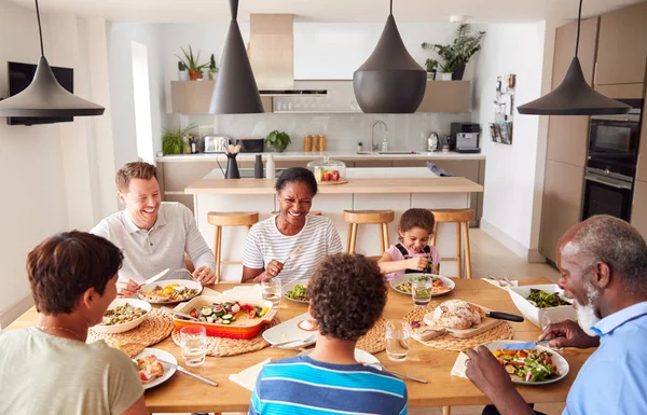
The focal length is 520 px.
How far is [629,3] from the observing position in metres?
4.18

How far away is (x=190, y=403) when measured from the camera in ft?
4.83

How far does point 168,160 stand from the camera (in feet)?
22.3

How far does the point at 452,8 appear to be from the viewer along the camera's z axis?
4508mm

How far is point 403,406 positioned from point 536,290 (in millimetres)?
1107

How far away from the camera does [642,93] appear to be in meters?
3.95

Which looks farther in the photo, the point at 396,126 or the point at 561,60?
the point at 396,126

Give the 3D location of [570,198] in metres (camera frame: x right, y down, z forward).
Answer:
(2.33, -0.08, 4.93)

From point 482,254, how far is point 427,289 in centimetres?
390

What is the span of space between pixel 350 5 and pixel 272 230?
2522mm

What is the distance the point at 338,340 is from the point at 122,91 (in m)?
4.99

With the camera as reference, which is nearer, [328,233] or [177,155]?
[328,233]

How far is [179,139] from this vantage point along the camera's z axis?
714 centimetres

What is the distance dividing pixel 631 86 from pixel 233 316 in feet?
12.2

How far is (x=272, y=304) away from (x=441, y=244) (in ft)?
9.28

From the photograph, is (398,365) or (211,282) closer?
(398,365)

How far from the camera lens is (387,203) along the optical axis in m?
4.52

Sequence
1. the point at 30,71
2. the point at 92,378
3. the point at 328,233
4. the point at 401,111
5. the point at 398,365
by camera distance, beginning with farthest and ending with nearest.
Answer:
1. the point at 30,71
2. the point at 328,233
3. the point at 401,111
4. the point at 398,365
5. the point at 92,378

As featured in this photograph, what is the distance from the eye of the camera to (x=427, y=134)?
761cm

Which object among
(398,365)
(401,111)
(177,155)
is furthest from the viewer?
(177,155)

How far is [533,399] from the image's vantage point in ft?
5.04

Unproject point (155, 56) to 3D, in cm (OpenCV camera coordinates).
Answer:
(-221, -199, 688)

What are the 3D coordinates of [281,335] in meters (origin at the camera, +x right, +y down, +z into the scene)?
(-0.15, 0.46, 1.85)
